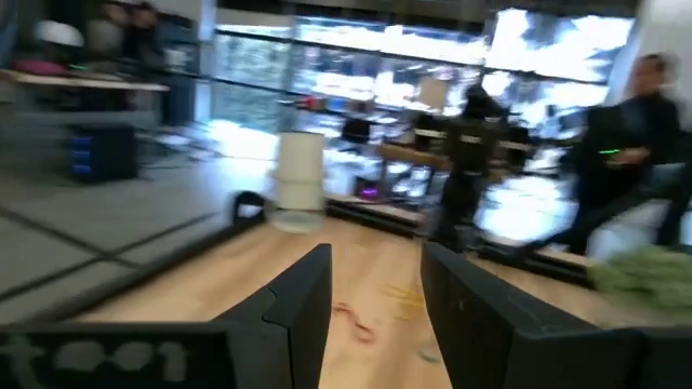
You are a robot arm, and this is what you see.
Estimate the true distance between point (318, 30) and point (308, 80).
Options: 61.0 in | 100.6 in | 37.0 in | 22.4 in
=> 22.4 in
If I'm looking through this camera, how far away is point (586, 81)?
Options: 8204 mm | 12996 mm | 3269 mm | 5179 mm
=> 3269 mm
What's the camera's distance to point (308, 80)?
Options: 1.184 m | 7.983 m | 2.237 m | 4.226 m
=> 4.226 m
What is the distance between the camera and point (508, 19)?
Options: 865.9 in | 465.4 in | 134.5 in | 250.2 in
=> 134.5 in
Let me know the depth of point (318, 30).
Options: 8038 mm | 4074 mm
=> 4074 mm
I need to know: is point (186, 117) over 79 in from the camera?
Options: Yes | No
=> Yes
